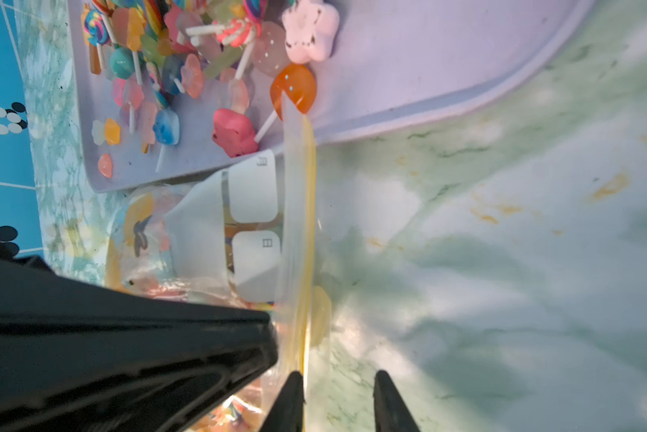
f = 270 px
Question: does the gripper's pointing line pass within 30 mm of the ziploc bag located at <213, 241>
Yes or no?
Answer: No.

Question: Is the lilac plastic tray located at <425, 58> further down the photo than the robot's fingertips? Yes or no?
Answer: No.

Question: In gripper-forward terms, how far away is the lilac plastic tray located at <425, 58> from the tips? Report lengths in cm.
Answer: Approx. 4.5 cm.

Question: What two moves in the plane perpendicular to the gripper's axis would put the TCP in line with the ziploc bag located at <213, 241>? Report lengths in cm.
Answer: Left 4.9 cm, up 3.6 cm.

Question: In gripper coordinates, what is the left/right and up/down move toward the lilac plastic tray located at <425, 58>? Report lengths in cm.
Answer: Right 3.2 cm, up 9.7 cm.

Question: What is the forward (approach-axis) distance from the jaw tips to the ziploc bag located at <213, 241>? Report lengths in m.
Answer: Approx. 0.034 m.

